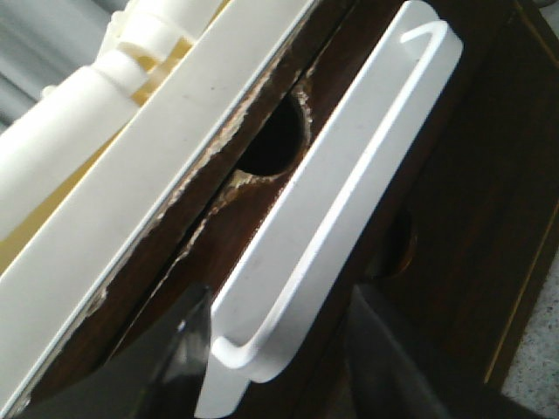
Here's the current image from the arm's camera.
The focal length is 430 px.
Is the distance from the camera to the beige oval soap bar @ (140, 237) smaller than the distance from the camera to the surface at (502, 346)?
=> not visible
Point to a white bar, then give the depth in cm.
=> (332, 201), 18 centimeters
